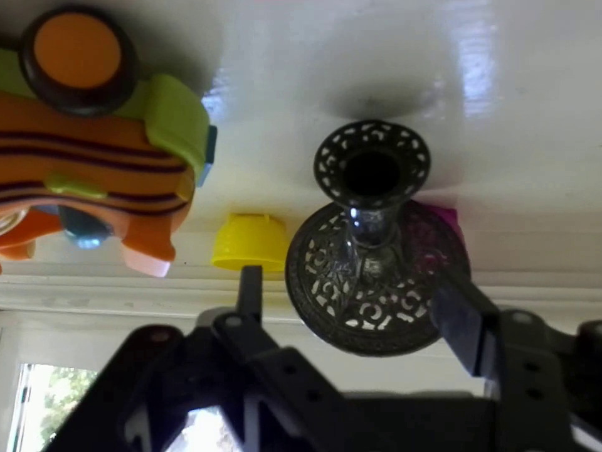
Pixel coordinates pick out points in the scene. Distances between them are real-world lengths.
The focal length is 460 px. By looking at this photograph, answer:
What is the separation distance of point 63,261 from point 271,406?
378 millimetres

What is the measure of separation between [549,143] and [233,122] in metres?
0.132

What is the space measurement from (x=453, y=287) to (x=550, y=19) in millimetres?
80

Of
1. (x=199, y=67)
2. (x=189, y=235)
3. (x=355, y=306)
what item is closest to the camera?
(x=199, y=67)

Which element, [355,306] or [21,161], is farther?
[355,306]

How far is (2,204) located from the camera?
123 millimetres

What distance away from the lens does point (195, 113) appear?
14.6 centimetres

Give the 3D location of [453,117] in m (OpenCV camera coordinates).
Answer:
(0.057, -0.041, 0.180)

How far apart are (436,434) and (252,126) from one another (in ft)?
0.459

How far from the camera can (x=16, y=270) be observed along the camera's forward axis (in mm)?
411

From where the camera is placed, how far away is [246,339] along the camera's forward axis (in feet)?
0.368

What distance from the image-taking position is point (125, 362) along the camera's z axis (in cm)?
10.1

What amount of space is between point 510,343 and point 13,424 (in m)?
0.511

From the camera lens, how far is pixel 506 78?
15.3 centimetres

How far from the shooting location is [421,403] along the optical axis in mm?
96

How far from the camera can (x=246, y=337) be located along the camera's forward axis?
11.3 cm

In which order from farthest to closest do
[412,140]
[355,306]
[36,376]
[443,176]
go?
[36,376], [443,176], [355,306], [412,140]

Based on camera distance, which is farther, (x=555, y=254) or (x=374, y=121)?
(x=555, y=254)

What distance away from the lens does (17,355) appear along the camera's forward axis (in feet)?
1.522

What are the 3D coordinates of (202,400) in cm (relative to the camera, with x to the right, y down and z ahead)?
(-2.5, 4.5, 11.5)

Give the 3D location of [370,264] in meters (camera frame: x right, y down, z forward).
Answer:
(0.032, 0.018, 0.213)

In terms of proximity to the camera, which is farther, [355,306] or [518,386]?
[355,306]

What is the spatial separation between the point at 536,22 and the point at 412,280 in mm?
117
